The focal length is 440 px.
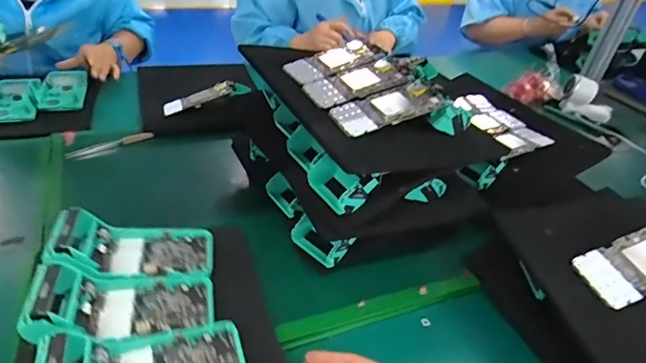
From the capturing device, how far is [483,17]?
58.18 inches

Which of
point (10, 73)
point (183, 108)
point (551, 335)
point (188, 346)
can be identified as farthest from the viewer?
point (10, 73)

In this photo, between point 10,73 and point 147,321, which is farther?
point 10,73

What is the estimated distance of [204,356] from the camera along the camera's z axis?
422 mm

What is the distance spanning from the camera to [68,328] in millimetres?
395

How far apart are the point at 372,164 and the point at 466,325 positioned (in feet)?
0.826

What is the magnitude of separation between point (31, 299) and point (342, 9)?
0.983m

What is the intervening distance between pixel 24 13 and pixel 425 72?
90.8 centimetres

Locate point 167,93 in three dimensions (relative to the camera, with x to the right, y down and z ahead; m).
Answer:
(-0.313, -0.177, 0.886)

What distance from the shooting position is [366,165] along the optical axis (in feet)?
1.571

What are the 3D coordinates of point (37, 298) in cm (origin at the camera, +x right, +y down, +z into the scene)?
(-26.0, 10.7, 39.8)

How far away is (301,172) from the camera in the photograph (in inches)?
21.99

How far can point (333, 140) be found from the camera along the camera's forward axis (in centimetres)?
49.7

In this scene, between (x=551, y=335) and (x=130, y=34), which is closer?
(x=551, y=335)

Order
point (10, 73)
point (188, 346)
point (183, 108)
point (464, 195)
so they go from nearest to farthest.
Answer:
point (188, 346), point (464, 195), point (183, 108), point (10, 73)

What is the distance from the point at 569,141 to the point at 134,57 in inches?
38.58

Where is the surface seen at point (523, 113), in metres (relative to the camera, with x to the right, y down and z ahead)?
(0.361, -0.123, 0.808)

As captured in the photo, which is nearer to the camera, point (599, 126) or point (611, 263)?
point (611, 263)

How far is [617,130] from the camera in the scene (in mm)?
1000

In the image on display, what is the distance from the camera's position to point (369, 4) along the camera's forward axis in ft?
3.858

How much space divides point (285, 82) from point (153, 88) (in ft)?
1.371

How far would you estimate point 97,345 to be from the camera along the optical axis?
15.67 inches

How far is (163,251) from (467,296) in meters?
0.392
